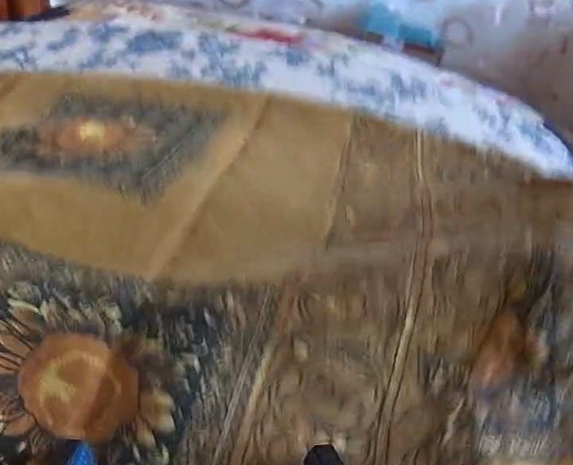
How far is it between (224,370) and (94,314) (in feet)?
0.14

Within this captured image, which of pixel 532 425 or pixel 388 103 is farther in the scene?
pixel 388 103

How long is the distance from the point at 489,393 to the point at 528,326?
0.03 m

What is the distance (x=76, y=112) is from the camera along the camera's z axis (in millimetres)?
234

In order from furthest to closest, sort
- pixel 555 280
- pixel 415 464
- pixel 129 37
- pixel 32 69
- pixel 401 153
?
pixel 129 37
pixel 32 69
pixel 401 153
pixel 555 280
pixel 415 464

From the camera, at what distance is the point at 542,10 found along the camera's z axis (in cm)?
164.3

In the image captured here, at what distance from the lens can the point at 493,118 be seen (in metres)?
0.35

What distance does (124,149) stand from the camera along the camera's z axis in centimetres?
21.2

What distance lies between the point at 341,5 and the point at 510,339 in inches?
78.54

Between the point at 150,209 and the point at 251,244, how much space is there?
0.04 m

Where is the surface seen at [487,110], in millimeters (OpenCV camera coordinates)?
(159, -100, 357)

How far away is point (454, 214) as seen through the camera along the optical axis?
20.9cm

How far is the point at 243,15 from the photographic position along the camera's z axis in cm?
197.1

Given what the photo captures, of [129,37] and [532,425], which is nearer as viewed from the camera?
[532,425]

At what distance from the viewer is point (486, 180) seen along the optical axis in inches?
9.41

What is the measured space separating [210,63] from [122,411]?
0.895 feet

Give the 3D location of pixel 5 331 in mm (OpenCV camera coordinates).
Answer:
(-81, 27, 123)

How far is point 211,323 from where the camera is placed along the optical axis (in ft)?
0.47

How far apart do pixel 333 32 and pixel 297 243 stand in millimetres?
1975

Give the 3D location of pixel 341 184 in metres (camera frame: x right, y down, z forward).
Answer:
(0.025, -0.022, 0.219)

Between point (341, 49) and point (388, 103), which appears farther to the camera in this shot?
point (341, 49)

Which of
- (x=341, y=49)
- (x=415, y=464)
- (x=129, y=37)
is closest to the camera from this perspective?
(x=415, y=464)

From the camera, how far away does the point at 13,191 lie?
0.579 ft
